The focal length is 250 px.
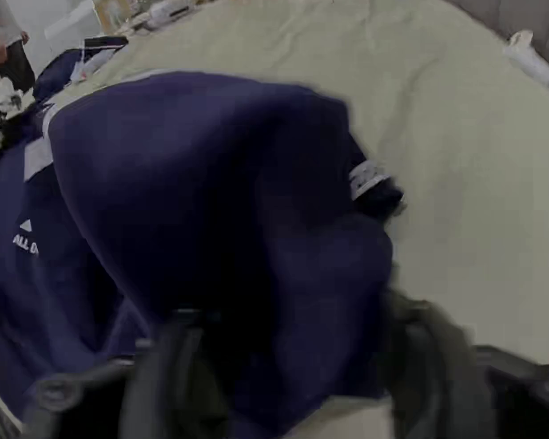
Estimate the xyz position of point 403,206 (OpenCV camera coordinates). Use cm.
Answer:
(8.2, -0.7, 14.8)

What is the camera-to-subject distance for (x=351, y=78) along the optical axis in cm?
22.7

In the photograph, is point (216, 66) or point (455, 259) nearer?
point (455, 259)

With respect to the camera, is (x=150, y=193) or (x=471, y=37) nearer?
(x=150, y=193)

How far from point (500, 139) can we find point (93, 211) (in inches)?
11.17

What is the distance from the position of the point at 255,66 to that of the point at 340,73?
107 millimetres

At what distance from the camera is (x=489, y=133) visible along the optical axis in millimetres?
160

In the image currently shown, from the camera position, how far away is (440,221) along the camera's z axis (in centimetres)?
13.7

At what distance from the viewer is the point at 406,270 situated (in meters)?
0.129

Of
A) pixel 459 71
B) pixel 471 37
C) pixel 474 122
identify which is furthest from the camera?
pixel 471 37

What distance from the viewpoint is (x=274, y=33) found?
0.324m

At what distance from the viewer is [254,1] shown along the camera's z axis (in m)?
0.496

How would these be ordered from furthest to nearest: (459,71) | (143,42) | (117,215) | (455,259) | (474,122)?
(143,42) → (459,71) → (474,122) → (455,259) → (117,215)

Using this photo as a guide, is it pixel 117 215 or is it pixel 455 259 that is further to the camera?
pixel 455 259

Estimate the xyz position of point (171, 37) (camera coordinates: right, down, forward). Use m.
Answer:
(-0.235, -0.373, 0.418)

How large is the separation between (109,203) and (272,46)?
0.324m

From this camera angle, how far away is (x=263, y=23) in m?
0.360

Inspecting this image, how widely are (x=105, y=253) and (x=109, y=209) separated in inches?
0.69

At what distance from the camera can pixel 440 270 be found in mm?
123

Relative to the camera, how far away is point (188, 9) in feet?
1.811

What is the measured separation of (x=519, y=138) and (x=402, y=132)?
127 millimetres

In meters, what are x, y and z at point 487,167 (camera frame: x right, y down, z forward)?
(0.165, -0.035, 0.146)

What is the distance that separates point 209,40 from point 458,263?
0.469m
